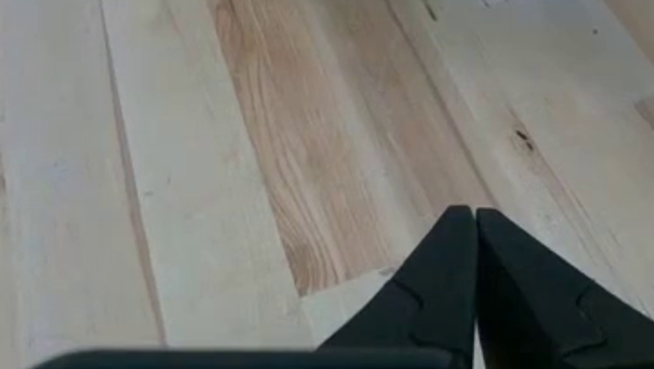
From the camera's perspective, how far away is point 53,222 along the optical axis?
0.744ft

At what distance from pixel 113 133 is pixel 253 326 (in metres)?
0.10

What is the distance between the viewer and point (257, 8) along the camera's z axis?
26.9 centimetres

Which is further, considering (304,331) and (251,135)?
(251,135)

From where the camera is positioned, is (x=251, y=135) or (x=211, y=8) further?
(x=211, y=8)

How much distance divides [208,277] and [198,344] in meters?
0.02

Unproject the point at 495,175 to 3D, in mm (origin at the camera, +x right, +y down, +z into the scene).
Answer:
(65, -3, 222)

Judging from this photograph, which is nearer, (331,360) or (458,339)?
(331,360)

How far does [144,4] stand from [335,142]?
0.11 metres

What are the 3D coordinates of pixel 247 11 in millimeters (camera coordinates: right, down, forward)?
(-35, -78, 268)

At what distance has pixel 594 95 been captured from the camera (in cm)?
23.5

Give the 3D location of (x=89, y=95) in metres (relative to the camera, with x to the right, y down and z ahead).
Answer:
(-0.094, -0.036, 0.252)

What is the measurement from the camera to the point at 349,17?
264 mm

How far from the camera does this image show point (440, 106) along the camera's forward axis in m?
0.24

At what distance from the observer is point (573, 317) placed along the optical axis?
0.06 meters

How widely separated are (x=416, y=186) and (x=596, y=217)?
68mm

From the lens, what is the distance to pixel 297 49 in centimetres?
25.6

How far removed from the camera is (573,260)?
0.20 meters

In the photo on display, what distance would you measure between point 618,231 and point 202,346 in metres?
0.15

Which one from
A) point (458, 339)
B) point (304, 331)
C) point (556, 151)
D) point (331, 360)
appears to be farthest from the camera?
point (556, 151)

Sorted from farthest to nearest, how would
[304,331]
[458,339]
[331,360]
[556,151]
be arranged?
1. [556,151]
2. [304,331]
3. [458,339]
4. [331,360]

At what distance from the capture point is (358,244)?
21.3 centimetres

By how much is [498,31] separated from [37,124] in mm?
193
